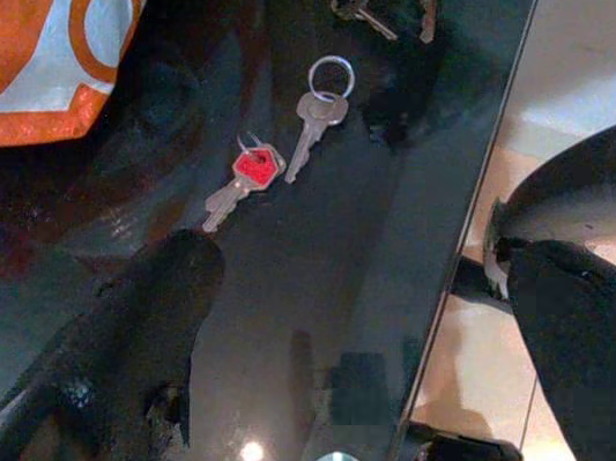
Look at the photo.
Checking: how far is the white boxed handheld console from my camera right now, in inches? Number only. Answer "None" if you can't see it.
None
Along the viewing direction, how far away is the red-capped key, in inches? Number only. Answer "None" if you can't see it.
9.8
